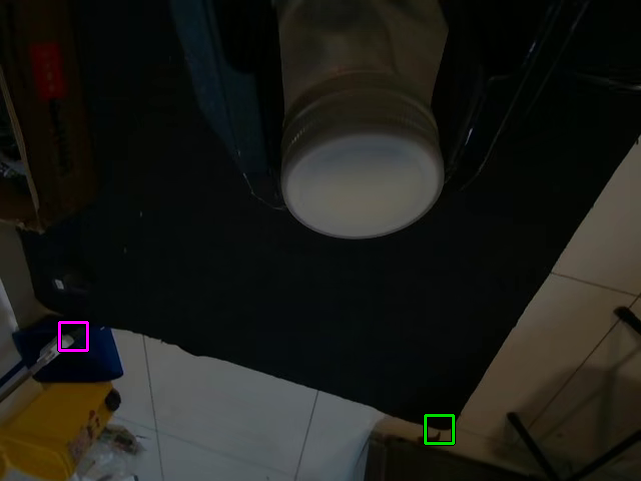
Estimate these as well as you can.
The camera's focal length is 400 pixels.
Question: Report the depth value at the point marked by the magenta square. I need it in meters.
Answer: The distance from the camera to the point marked by the magenta square is 1.24 meters.

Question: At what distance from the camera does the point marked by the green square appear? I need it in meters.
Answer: Along the camera's viewing axis, the point marked by the green square is 1.18 meters out.

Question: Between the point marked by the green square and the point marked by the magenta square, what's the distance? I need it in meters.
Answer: The segment joining the point marked by the green square and the point marked by the magenta square has a length of 1.17 meters.

